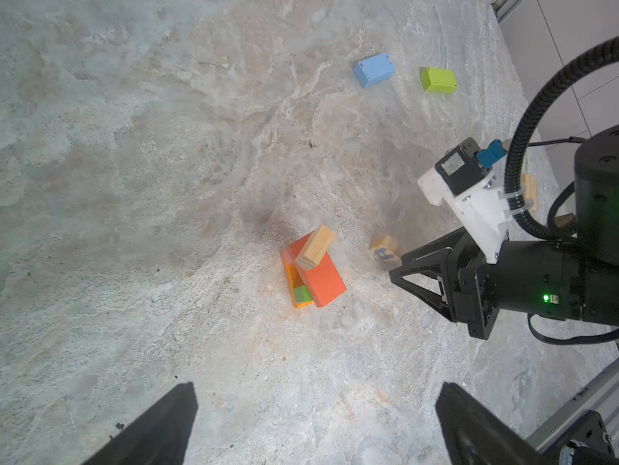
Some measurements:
what is distance between the blue block seen at column 374, row 69 and the tan lettered cube seen at column 386, row 249
Measure in cm. Just the number.
Answer:
25.2
what is distance between the spot at pixel column 338, row 141 and the lime block seen at column 438, row 80
Measure in cm. Just the number.
Answer:
22.5
what is distance between the spot at pixel column 442, row 73 and the spot at pixel column 261, row 449
Measure in cm. Just the number.
Answer:
55.1
what is distance between the spot at pixel column 127, row 109 and the spot at pixel column 509, row 346
Measure in cm. Just the number.
Answer:
56.4
